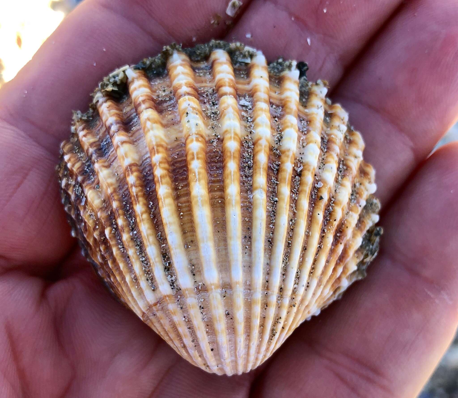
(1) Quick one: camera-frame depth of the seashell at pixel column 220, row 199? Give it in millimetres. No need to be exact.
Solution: 82 mm.
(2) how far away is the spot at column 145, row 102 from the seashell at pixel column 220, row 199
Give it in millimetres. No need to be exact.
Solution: 22 mm.
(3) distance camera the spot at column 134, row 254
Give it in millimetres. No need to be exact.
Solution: 85 mm.
